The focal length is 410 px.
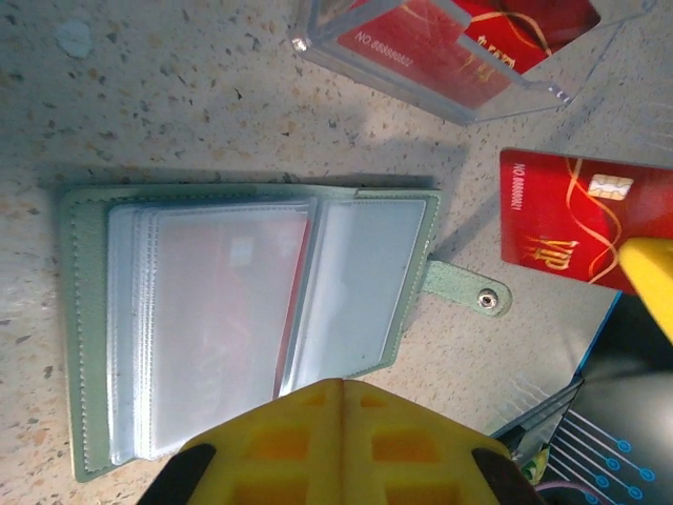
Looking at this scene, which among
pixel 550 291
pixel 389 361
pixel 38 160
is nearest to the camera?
pixel 38 160

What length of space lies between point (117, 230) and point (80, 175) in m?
0.017

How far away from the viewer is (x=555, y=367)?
0.520 metres

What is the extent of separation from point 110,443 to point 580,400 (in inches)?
28.64

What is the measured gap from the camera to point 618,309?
24.13 inches

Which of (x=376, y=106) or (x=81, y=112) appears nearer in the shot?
(x=81, y=112)

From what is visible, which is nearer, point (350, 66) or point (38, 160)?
point (38, 160)

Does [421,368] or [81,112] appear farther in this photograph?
[421,368]

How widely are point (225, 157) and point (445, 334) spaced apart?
0.204 m

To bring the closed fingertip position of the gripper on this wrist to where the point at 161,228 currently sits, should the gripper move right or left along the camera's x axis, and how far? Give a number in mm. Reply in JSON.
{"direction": "left", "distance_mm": 50}

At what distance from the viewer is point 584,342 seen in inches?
21.99

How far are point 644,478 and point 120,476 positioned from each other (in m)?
0.748

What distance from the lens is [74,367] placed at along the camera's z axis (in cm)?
12.1

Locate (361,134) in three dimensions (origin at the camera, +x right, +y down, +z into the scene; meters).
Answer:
(0.010, -0.046, 0.161)

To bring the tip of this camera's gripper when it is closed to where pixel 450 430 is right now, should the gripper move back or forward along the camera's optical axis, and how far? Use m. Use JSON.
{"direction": "back", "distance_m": 0.025}

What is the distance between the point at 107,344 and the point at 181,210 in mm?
47

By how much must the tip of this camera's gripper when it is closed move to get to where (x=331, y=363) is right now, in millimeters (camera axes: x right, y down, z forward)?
(-4, 20, 106)

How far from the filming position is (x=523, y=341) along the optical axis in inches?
15.45

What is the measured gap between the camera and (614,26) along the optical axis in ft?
0.826

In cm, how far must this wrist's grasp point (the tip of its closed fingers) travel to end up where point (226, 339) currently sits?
6.6

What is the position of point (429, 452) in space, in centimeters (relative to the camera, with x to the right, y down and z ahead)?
(1.5, 3.3, 6.6)

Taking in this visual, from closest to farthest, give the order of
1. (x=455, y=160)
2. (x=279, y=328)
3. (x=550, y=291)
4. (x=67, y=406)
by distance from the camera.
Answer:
(x=67, y=406) < (x=279, y=328) < (x=455, y=160) < (x=550, y=291)

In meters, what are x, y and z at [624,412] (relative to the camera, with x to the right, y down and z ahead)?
(0.440, 0.246, 0.619)

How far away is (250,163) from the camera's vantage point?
0.449ft

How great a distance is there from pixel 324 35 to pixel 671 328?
13.3 cm

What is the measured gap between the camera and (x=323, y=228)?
0.158 metres

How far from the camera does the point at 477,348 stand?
12.86 inches
